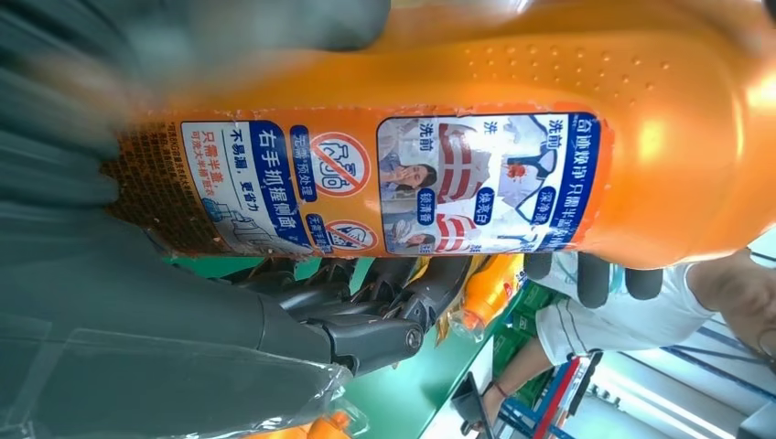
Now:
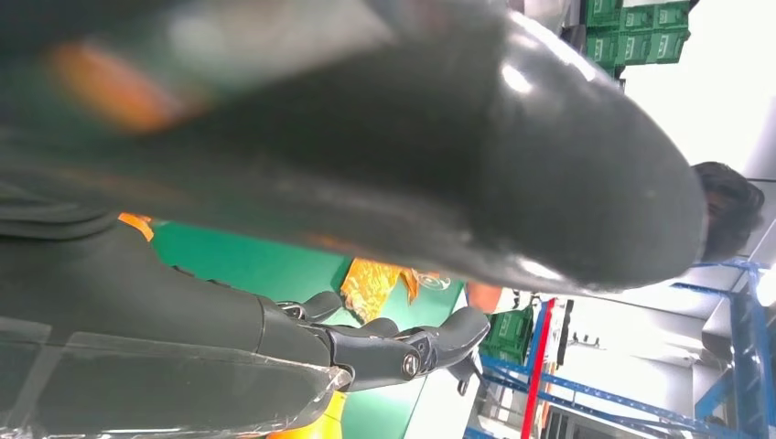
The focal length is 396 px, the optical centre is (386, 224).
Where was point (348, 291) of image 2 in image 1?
hidden
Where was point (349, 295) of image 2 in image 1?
hidden
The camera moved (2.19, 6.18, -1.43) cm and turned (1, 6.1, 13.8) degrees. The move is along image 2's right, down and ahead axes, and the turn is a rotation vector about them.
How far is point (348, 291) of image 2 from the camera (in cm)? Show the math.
In image 1: hidden, so can't triangulate
Depth by eye ≈ 50.0 cm
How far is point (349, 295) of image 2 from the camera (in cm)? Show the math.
In image 1: hidden, so can't triangulate
Depth by eye ≈ 50.5 cm
